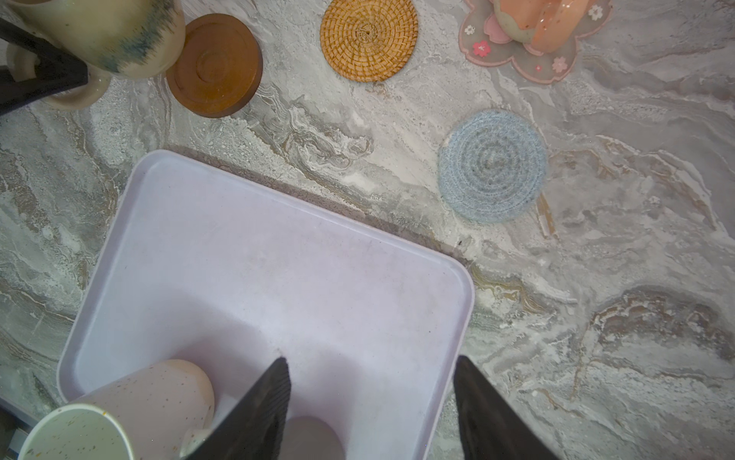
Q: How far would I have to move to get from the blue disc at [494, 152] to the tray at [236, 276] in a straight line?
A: Approx. 29.4 centimeters.
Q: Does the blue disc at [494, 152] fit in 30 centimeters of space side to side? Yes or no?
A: Yes.
